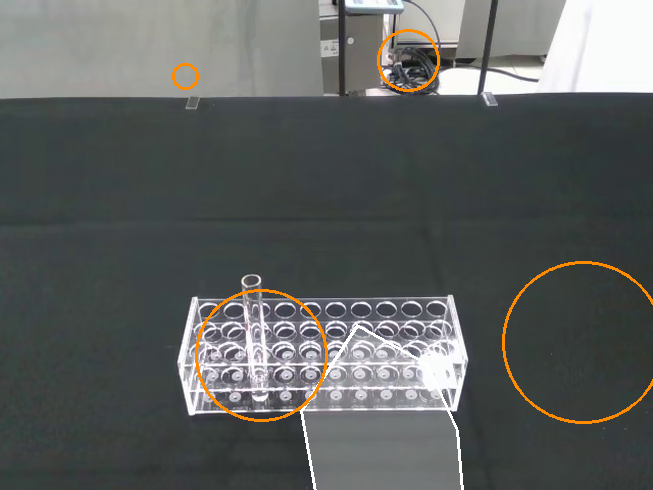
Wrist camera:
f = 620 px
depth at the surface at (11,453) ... 551 millimetres.
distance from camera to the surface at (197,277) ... 722 millimetres.
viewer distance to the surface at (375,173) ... 886 millimetres.
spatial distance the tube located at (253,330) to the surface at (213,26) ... 1116 millimetres.
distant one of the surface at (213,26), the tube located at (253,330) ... The surface at (213,26).
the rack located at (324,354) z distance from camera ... 578 millimetres.
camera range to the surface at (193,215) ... 809 millimetres.
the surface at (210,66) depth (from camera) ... 1512 millimetres.
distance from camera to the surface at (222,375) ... 593 millimetres.
